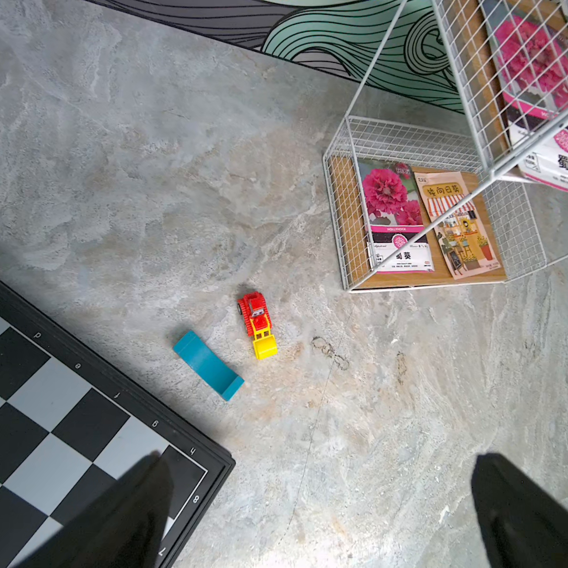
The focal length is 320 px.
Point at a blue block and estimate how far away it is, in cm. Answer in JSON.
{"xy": [190, 348], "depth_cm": 33.0}
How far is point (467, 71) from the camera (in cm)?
23.3
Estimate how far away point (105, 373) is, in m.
0.28
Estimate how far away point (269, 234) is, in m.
0.42
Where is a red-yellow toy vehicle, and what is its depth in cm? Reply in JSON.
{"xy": [253, 308], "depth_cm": 35.2}
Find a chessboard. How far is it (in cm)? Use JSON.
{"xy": [13, 424], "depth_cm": 24.9}
